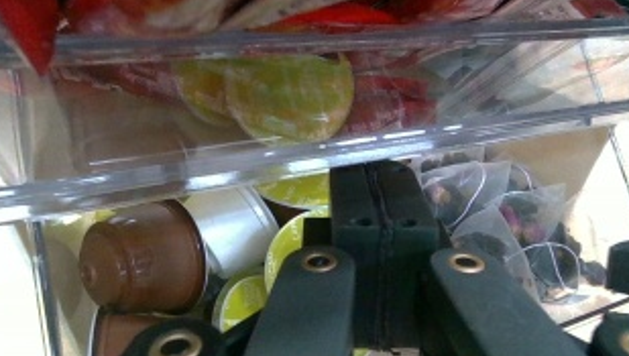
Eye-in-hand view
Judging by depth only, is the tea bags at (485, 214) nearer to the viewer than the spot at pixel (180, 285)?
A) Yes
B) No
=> B
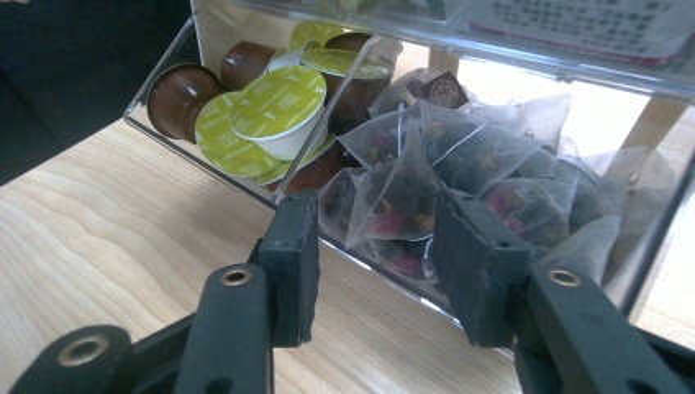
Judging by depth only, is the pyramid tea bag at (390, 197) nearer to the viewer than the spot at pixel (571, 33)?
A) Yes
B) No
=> B
